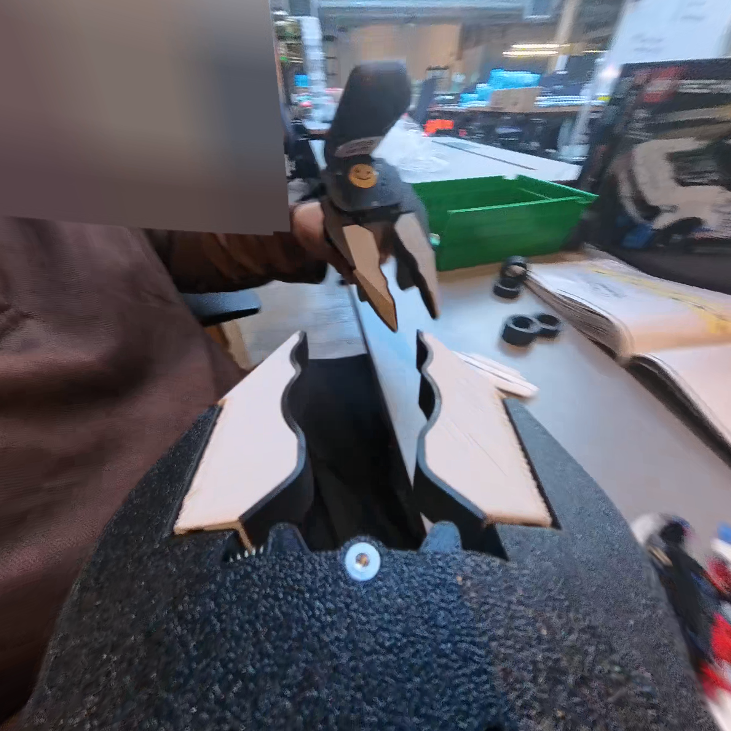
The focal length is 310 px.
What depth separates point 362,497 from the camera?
0.332 m

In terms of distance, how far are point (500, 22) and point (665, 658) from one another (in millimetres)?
7027

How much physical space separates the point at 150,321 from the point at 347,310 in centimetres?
152.7

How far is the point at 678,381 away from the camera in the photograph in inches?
11.61

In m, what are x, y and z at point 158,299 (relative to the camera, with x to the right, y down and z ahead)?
(-0.190, -0.060, 0.282)

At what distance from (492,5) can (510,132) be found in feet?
10.103

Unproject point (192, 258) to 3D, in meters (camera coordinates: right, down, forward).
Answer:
(-0.212, -0.131, 0.375)

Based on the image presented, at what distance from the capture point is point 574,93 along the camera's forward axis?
298.7 cm

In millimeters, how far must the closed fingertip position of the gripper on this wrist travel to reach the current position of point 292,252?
246

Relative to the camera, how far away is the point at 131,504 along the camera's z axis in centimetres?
6.4

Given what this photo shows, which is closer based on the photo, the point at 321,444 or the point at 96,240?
the point at 96,240

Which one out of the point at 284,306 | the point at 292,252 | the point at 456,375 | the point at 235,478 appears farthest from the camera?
the point at 284,306

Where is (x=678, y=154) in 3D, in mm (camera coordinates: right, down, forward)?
(469, -316, 460)

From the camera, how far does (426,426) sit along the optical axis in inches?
3.33

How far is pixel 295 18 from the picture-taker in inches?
162.67

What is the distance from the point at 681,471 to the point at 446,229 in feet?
1.332

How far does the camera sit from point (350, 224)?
0.271 m

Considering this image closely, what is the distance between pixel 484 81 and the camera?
4.422 metres

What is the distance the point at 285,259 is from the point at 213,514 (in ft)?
1.123

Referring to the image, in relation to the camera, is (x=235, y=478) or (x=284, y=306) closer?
(x=235, y=478)

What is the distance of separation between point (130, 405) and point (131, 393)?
1.0 centimetres

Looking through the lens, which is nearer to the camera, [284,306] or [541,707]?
[541,707]

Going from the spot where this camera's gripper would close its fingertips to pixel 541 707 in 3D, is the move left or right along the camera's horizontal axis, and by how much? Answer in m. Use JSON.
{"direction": "right", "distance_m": 0.022}

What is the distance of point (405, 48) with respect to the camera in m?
4.639

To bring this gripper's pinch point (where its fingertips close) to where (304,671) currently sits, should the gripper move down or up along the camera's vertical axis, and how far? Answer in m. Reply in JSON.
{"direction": "down", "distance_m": 0.054}

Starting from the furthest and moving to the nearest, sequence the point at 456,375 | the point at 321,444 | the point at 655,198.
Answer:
the point at 655,198, the point at 321,444, the point at 456,375

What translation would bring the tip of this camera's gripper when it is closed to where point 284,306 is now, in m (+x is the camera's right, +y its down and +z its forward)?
(-0.479, -0.335, 1.656)
